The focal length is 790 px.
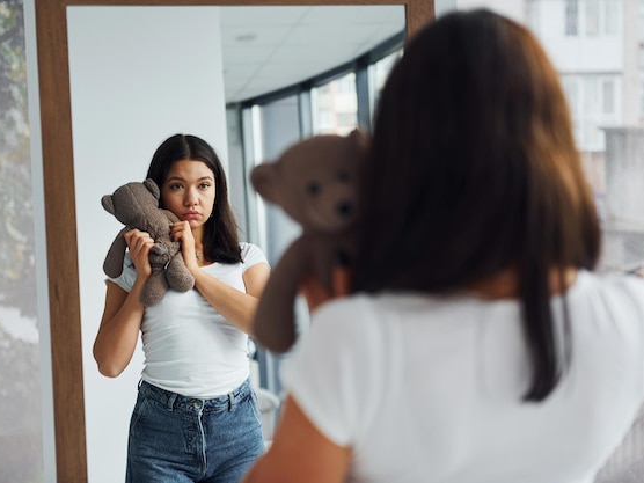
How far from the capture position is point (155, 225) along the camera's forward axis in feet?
5.38

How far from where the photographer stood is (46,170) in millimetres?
2030

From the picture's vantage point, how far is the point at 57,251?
204 cm

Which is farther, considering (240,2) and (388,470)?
(240,2)

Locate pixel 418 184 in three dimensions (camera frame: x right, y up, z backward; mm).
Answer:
(75, 44, -616)

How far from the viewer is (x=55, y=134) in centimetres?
203

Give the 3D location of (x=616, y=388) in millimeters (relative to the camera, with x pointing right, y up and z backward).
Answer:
(253, -126, -678)

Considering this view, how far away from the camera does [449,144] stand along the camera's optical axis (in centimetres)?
62

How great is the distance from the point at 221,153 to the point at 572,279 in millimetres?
1436

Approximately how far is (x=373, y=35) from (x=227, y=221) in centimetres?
75

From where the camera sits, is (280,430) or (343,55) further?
(343,55)

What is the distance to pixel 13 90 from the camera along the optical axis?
203 centimetres

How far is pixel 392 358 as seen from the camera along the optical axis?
0.61 metres

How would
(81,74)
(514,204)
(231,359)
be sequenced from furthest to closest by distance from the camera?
(81,74)
(231,359)
(514,204)

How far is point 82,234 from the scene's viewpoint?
2.03 m

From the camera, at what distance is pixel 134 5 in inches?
81.3

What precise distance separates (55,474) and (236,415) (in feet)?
2.57

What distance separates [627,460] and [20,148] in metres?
1.90

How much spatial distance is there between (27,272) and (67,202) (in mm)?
215

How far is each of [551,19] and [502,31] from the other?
174cm

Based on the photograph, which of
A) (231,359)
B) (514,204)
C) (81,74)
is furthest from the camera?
(81,74)

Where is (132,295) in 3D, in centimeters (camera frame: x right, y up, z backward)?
(-37, -11, -157)

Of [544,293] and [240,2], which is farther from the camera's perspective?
[240,2]
